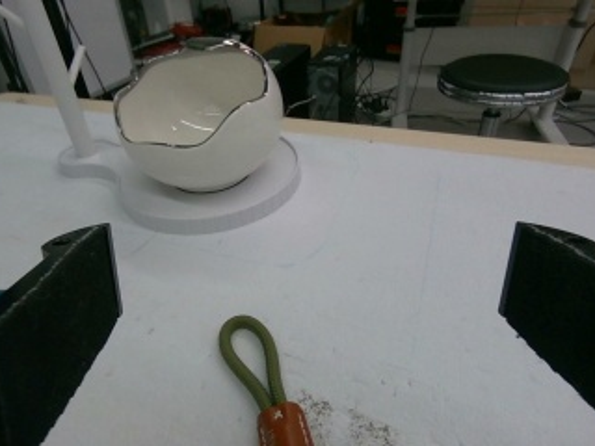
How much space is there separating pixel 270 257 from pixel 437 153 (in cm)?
21.2

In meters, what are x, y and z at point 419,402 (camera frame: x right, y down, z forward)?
(0.060, 0.089, 0.204)

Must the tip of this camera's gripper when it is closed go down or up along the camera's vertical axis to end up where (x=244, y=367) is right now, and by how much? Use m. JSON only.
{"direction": "down", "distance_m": 0.069}

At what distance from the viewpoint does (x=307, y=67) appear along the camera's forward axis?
1.84m

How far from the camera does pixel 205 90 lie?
14.15 inches

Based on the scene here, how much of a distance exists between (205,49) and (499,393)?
311 mm

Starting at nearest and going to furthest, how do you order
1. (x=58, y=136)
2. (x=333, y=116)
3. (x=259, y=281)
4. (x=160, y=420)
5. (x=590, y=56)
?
(x=160, y=420)
(x=259, y=281)
(x=58, y=136)
(x=333, y=116)
(x=590, y=56)

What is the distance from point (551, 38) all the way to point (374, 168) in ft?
6.67

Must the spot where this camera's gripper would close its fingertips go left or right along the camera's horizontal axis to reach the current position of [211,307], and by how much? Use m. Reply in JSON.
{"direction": "left", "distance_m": 0.055}

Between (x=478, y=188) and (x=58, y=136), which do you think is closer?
(x=478, y=188)

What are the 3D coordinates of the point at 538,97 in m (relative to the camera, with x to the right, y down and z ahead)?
(0.639, -0.335, 1.126)

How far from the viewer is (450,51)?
205.9cm

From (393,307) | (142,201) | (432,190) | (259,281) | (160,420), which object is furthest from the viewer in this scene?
(432,190)

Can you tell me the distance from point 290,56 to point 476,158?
1.46 meters

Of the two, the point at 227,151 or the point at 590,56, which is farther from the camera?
the point at 590,56

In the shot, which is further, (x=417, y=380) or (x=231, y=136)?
(x=231, y=136)

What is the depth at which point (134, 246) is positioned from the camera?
0.998 feet

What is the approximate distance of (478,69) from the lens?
1.24 m

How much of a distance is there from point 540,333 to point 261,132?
245 mm

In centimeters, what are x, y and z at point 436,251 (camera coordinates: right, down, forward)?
(9.6, 2.0, 29.2)

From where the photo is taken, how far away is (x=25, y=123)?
0.51 m

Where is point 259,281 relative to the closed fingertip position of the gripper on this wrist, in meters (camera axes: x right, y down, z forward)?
(-0.026, 0.031, 0.159)

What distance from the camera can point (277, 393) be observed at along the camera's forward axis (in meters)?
0.20

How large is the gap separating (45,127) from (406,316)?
0.49 m

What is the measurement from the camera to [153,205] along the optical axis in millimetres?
325

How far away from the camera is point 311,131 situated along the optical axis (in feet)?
1.60

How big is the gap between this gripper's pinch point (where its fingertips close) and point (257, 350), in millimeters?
134
